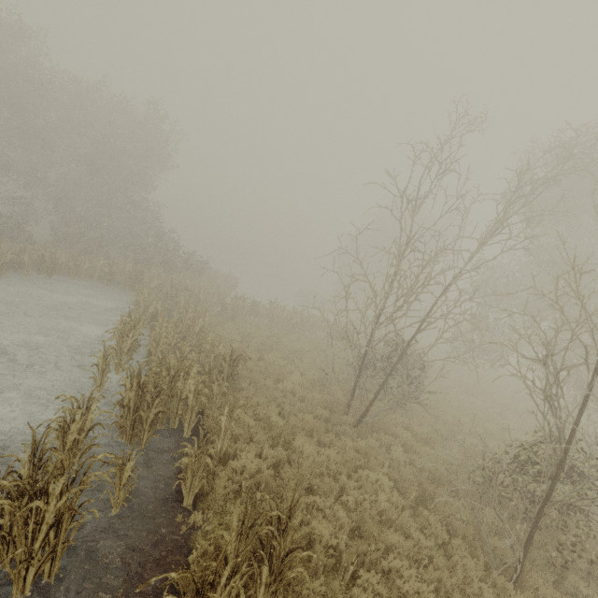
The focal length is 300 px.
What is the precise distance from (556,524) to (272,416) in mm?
6899

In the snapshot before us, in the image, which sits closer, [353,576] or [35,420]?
[353,576]

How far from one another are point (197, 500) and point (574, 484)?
331 inches

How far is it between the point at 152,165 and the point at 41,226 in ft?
66.4

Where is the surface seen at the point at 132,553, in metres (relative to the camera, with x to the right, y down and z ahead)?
(-2.61, 3.98, 4.67)

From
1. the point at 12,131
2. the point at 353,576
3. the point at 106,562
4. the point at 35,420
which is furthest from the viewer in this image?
the point at 12,131

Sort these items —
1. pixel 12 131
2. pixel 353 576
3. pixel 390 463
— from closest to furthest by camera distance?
pixel 353 576 < pixel 390 463 < pixel 12 131

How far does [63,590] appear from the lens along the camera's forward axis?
4008 mm

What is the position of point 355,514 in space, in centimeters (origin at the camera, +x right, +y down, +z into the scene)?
(120, 456, 633)

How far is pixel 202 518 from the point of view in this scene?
557 cm

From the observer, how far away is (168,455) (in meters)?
6.91

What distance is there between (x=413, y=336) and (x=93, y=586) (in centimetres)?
931

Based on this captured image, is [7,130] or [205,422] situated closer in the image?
[205,422]

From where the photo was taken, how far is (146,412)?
6738 millimetres

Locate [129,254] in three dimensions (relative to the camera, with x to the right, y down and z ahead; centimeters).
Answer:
(-1468, -384, 2589)

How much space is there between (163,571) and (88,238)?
2836cm

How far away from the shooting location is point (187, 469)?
6117 mm

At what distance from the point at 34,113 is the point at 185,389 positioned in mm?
27003

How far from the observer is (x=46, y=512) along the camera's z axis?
3.78 meters

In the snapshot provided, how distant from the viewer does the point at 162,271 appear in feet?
77.4

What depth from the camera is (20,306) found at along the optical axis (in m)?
13.2

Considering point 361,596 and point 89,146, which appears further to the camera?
point 89,146

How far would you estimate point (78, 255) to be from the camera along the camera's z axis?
19.8 metres
